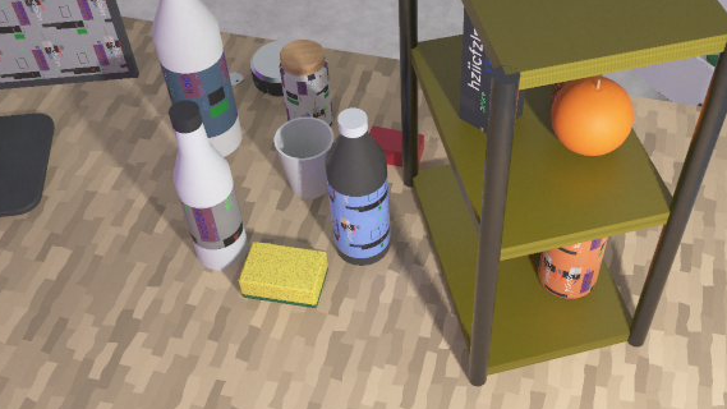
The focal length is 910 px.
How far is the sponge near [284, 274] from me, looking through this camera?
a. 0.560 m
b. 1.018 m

b. 1.018 m

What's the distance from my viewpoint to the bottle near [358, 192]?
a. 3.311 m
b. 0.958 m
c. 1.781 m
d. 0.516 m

b. 0.958 m

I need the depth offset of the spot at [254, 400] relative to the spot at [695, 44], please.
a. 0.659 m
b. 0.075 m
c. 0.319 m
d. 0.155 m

c. 0.319 m

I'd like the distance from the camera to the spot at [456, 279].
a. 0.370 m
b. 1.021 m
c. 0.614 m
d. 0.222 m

b. 1.021 m

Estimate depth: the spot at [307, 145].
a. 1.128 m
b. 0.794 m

a. 1.128 m

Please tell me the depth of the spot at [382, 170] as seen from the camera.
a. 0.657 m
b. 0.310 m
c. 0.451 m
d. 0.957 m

d. 0.957 m

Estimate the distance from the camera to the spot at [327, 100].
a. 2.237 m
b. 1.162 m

b. 1.162 m

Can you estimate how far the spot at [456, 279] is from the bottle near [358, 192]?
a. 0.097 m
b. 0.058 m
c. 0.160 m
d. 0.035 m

c. 0.160 m

